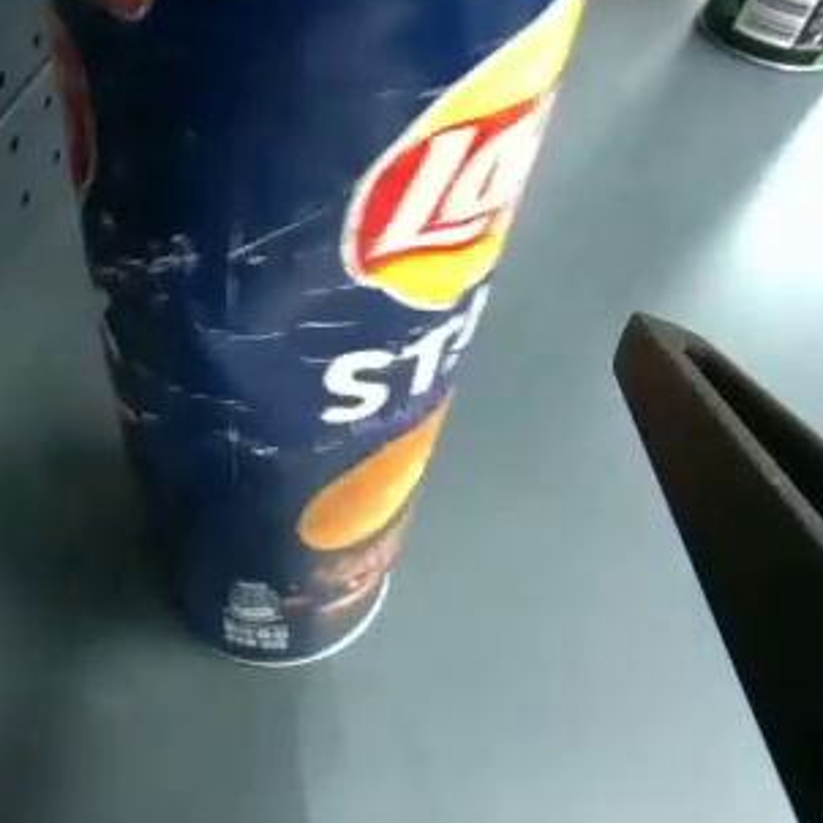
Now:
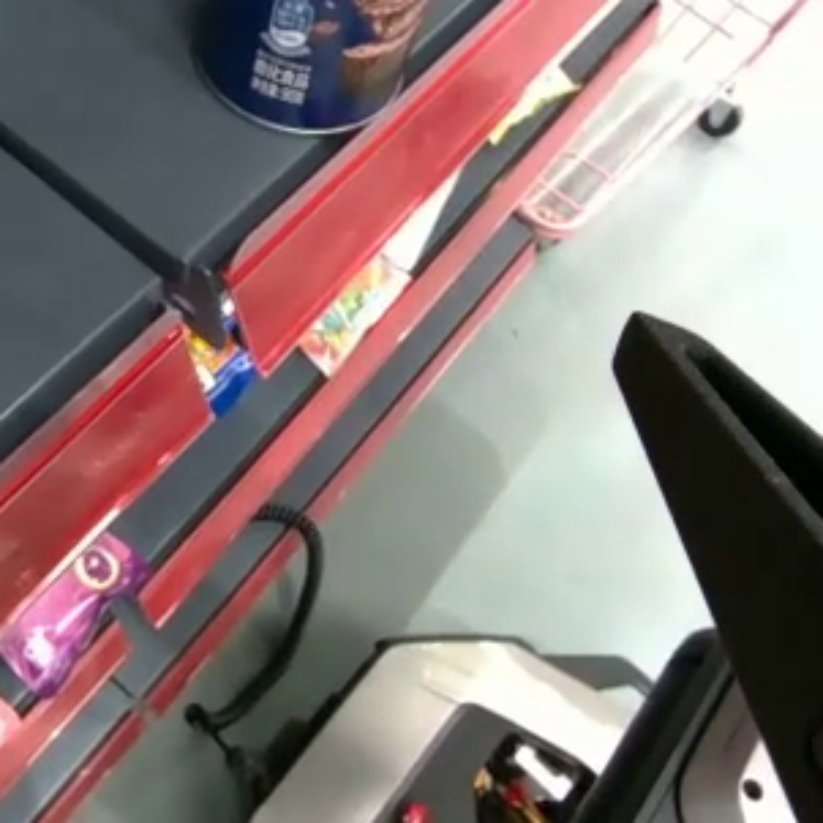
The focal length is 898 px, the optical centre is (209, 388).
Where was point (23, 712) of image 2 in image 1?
out of view
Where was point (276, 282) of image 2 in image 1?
out of view
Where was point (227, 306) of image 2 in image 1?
out of view
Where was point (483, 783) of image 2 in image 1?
out of view
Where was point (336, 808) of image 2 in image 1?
out of view
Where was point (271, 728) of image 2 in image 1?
out of view
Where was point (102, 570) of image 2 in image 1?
out of view
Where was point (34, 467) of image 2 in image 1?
out of view
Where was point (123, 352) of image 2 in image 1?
out of view
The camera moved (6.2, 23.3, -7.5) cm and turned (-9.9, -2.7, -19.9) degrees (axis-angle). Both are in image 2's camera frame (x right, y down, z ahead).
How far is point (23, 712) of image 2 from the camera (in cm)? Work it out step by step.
Match in image 1: out of view, so can't triangulate
Depth by eye ≈ 56.9 cm
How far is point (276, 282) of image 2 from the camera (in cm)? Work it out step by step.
Match in image 1: out of view, so can't triangulate
Depth by eye ≈ 26.8 cm
